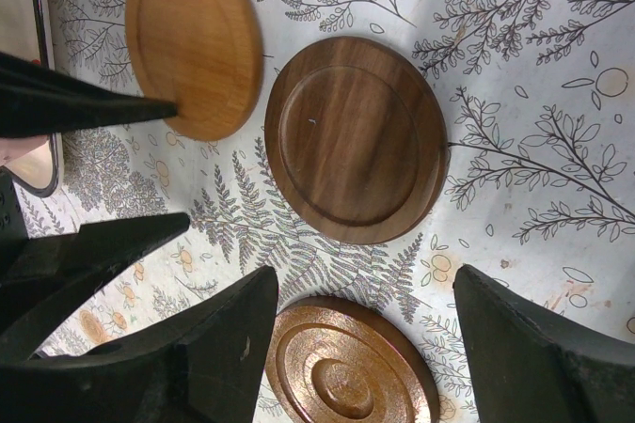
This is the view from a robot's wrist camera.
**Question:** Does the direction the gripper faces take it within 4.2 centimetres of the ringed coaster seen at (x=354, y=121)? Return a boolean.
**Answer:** true

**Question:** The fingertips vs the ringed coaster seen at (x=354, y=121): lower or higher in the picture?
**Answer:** lower

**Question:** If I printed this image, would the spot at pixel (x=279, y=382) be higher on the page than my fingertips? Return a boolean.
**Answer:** false

